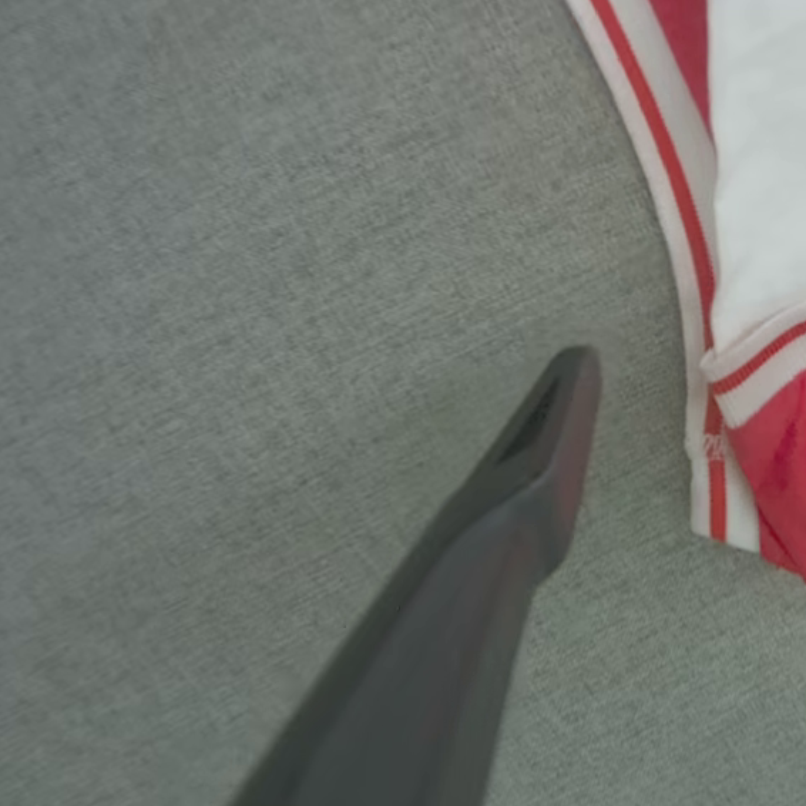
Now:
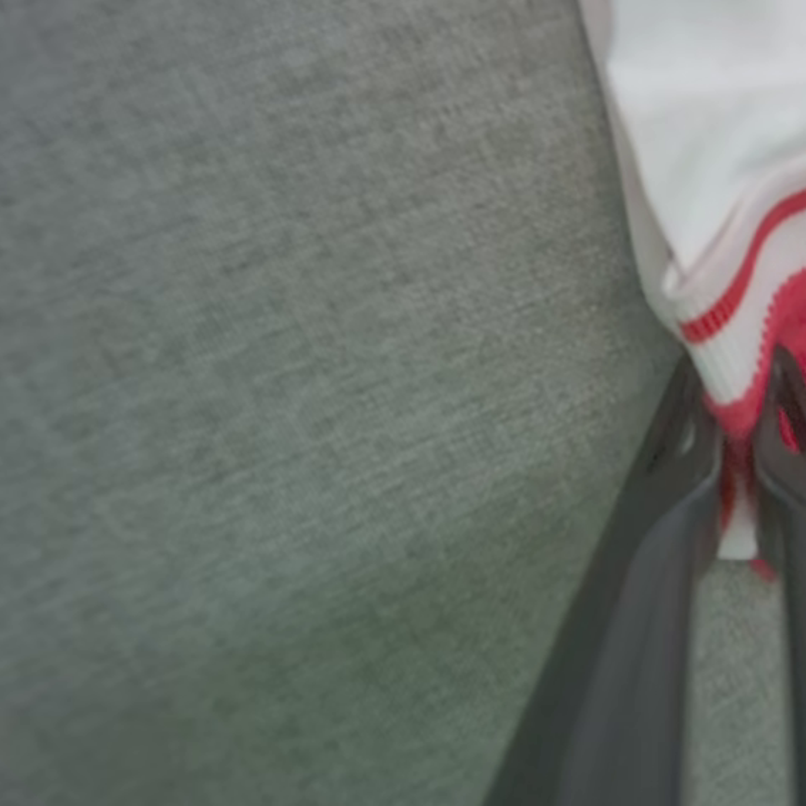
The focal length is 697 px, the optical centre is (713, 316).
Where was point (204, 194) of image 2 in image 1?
[624, 608]
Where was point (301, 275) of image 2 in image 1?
[670, 639]
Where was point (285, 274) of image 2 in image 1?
[662, 639]
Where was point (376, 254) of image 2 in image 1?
[706, 623]
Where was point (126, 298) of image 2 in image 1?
[589, 661]
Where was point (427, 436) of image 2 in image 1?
[732, 705]
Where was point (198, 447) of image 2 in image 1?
[623, 724]
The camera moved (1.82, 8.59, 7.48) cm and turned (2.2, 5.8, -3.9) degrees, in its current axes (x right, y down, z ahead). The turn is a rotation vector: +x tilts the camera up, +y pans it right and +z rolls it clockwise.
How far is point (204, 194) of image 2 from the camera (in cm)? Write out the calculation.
In image 1: (624, 608)
Lens distortion: too large to triangulate
Depth by eye ≈ 8.0 cm
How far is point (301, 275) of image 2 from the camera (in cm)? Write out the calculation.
In image 1: (670, 639)
Lens distortion: small
With the camera's turn undone = (670, 639) rotated by (-2.2, -5.8, 3.9) degrees = (573, 670)
Disparity in y = 670 - 275 = 395 px
Pixels from centre = 670 - 316 = 354 px
Depth = (focal length × move down - pixels from centre × move ahead) / disparity = (697 × 8.59 - 354 × 7.48) / 395 = (5987.23 - 2647.92) / 395 = 3339.31 / 395 = 8.5 cm
